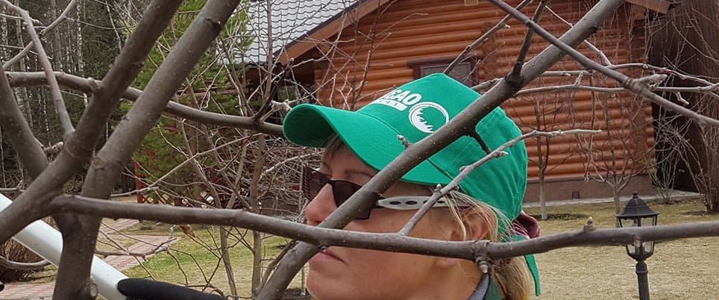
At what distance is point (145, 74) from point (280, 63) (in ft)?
5.28

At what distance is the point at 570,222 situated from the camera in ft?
46.3

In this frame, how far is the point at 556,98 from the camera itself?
15314 mm

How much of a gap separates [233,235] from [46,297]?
212cm

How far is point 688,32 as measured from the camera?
18.9 meters

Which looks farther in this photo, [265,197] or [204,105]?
[265,197]

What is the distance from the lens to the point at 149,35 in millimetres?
746

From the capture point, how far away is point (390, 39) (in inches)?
688

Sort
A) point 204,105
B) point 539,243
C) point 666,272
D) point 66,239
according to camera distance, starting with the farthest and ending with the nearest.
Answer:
point 666,272 → point 204,105 → point 66,239 → point 539,243

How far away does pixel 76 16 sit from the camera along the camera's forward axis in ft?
63.6

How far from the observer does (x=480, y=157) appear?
1.83 m

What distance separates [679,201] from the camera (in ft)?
55.1

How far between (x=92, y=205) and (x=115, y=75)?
107 mm

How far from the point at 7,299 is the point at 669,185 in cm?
1180

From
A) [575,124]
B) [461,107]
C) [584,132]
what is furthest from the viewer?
[575,124]

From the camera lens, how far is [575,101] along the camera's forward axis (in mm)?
16962

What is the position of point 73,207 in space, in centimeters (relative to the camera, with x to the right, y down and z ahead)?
(-22, 4, 74)

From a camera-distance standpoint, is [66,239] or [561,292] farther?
[561,292]

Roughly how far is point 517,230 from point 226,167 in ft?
17.7

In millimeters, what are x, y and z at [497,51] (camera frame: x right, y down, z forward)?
(2217, -1592, 16353)

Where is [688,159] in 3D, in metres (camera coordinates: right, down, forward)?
(5.96, 0.16, 18.60)

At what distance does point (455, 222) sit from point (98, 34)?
20.2 metres

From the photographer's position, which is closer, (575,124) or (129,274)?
(129,274)
